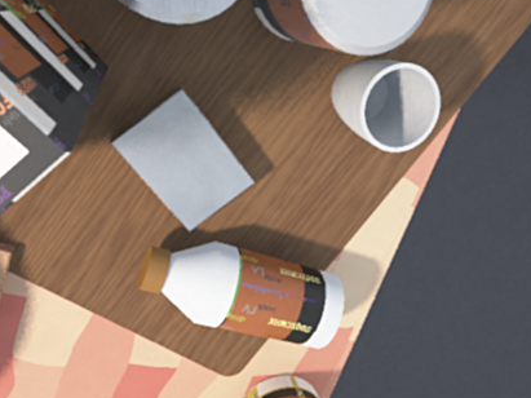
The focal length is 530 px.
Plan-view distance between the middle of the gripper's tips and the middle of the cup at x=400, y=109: 13.7 centimetres
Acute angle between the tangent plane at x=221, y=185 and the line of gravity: 90°
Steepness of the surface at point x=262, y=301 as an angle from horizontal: 17°
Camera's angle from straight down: 23°
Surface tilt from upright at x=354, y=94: 1°
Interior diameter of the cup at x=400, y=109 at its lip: 4.7 centimetres
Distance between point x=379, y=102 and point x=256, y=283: 15.5 centimetres
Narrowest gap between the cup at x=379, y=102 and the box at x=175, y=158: 7.3 centimetres
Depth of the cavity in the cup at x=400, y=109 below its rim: 6.2 centimetres
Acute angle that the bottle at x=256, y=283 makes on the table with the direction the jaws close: 25°
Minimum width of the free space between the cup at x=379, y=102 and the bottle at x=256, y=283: 10.4 centimetres
